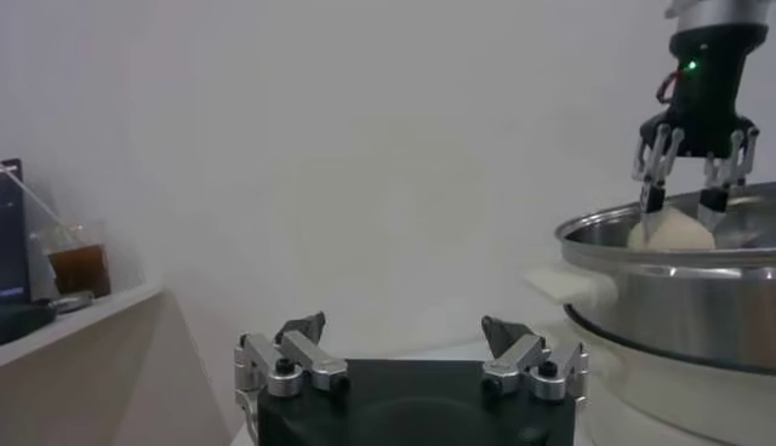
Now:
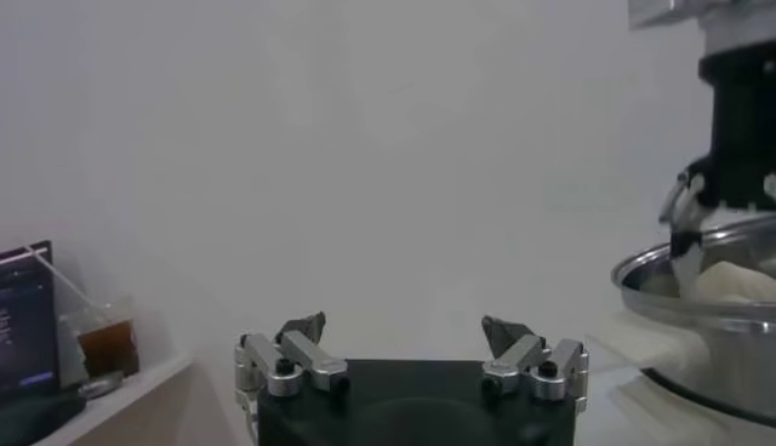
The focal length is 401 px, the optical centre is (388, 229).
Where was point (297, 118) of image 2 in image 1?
[280, 57]
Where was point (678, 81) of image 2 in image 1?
[654, 58]
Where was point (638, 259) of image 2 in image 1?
[583, 220]
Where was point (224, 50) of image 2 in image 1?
out of view
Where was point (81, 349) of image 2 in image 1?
[52, 267]
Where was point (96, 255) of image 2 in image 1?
[69, 178]
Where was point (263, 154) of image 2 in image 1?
[243, 91]
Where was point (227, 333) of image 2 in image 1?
[198, 265]
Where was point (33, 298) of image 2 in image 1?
[2, 215]
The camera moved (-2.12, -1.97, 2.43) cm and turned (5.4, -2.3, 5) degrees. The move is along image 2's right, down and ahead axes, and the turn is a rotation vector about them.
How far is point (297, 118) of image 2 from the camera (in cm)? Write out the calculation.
Match in image 1: (280, 57)
Lens distortion: small
Corrected for the turn = (280, 57) rotated by (-5.4, 2.3, -5) degrees = (288, 110)
Disparity in x = 288 - 297 = -9 px, too small to triangulate
Estimated depth ≈ 64.7 cm
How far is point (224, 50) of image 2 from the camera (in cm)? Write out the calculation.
Match in image 1: out of view, so can't triangulate
Estimated depth ≈ 64.8 cm
